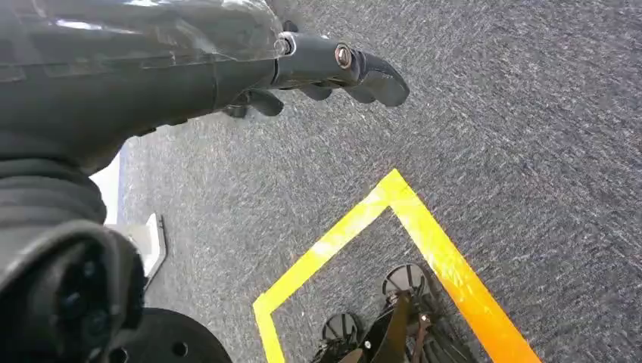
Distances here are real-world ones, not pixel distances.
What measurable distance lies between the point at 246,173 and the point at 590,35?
751 millimetres

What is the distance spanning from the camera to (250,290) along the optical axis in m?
0.774

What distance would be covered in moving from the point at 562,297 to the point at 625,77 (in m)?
0.278

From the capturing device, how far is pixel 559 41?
1.462 feet

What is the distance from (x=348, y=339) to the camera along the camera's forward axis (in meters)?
0.542

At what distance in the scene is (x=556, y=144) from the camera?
0.419 m

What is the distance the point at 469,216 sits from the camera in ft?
1.536

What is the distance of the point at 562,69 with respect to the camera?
1.426 ft

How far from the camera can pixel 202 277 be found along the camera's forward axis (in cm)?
92.8

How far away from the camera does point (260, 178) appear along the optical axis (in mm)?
841

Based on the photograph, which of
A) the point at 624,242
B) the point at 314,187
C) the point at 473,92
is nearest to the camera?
the point at 624,242

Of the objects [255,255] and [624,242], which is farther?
[255,255]

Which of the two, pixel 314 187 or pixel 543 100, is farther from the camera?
pixel 314 187

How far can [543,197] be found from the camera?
0.413 meters

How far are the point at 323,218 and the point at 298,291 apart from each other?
15.9 centimetres

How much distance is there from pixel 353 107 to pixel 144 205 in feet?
3.460

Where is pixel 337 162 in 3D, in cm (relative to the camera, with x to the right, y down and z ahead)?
(2.3, -4.2, 67.3)

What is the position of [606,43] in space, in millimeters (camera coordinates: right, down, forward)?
(359, -179, 410)

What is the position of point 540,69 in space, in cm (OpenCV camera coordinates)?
(30.2, -16.0, 45.2)

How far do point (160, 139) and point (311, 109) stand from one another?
909 millimetres

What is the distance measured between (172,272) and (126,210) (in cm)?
58.2

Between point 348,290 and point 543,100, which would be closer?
point 543,100

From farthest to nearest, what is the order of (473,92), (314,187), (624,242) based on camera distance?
1. (314,187)
2. (473,92)
3. (624,242)
